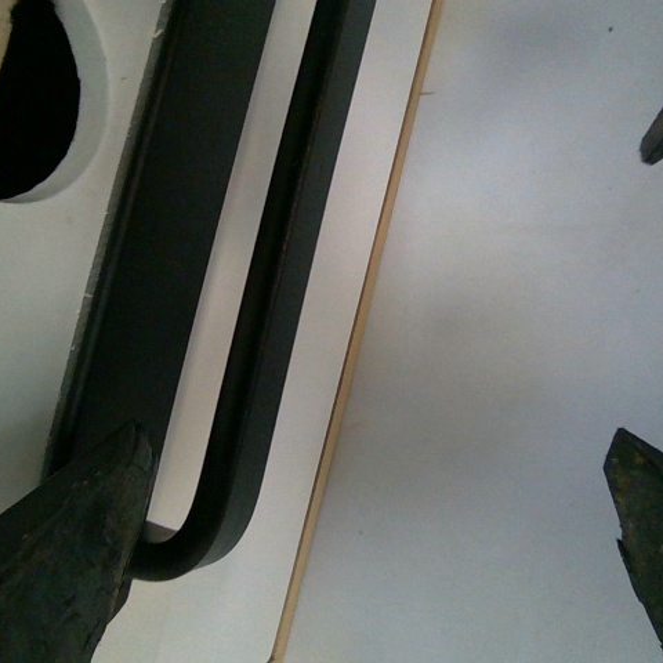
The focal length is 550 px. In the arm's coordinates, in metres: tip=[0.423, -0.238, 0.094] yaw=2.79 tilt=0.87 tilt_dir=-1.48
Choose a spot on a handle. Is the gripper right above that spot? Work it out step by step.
Handle: at (279, 276)
Going straight down, the gripper lands at: (498, 468)
Gap right in the picture ~ -0.008 m
Gap up in the picture ~ 0.029 m
Picture right, in the arm's axes = (cos(yaw), sin(yaw)) = (cos(2.79), sin(2.79)) = (-0.939, 0.344)
Picture up, in the arm's axes = (-sin(yaw), cos(yaw)) = (-0.344, -0.939)
Move = gap right * picture right + gap up * picture up = -0.008 * (-0.939, 0.344) + 0.029 * (-0.344, -0.939) = (-0.002, -0.030) m
Target = tip + move = (0.423, -0.238) + (-0.002, -0.030) = (0.421, -0.268) m
Length of the move = sqrt((-0.002)**2 + (-0.030)**2) = 0.030 m
Lined up (within 0.02 m)? 0.030 >= 0.02, so no
